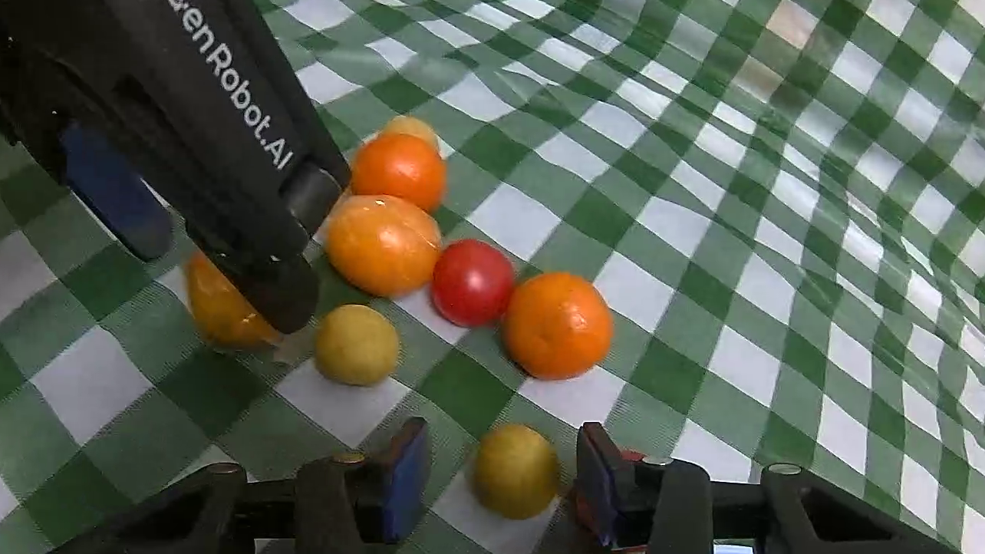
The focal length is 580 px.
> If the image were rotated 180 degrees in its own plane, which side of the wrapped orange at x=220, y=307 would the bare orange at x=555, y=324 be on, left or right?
left
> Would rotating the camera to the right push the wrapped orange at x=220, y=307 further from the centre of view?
yes
